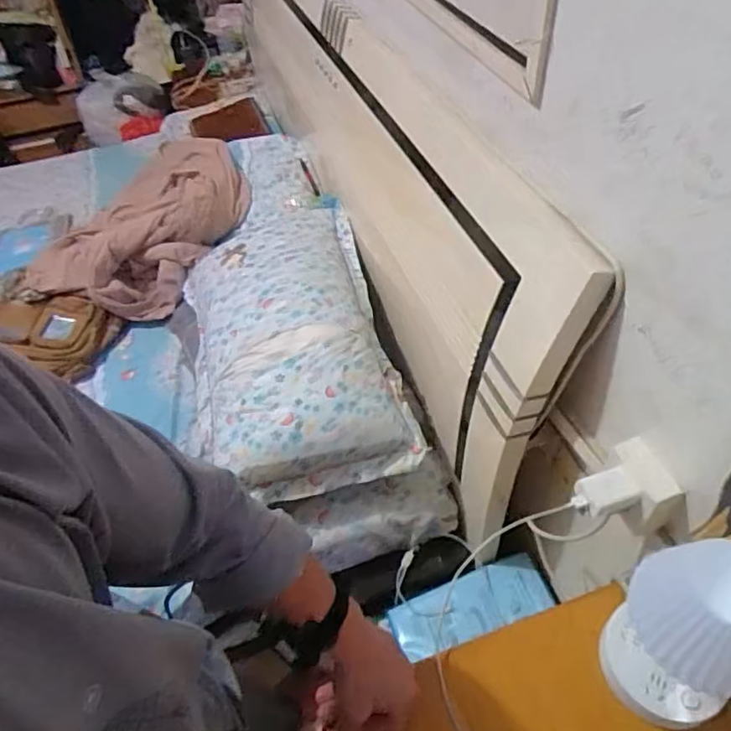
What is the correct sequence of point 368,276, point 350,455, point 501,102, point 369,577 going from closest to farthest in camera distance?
point 501,102 → point 350,455 → point 369,577 → point 368,276

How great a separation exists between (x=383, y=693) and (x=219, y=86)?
2495 mm

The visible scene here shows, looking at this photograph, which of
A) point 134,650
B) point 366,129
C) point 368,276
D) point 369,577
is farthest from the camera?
point 366,129

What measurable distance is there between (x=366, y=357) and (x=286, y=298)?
0.689ft

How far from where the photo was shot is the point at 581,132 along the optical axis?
27.93 inches

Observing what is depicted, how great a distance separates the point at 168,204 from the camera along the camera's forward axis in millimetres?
1602

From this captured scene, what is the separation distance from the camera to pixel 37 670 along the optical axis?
0.859 ft

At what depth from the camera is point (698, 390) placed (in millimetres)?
647

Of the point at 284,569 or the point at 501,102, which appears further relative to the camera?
the point at 501,102

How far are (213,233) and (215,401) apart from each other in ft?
2.01

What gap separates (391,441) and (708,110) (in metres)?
0.71

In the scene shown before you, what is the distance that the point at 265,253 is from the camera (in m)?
1.33

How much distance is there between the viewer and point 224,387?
1.16 metres

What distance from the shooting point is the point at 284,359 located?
3.688 ft

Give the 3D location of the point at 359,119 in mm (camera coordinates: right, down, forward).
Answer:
(-22, -856, 2091)

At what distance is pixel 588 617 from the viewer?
28.52 inches

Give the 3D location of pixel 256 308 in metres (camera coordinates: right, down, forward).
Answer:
(-0.222, -0.115, 1.219)

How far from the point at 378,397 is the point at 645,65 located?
67.8cm

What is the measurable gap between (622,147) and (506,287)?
0.24 m

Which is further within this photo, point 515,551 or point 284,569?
point 515,551

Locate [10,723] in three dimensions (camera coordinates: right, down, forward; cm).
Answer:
(-14.4, 14.5, 24.3)

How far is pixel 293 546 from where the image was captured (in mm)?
545

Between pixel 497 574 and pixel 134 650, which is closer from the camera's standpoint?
pixel 134 650
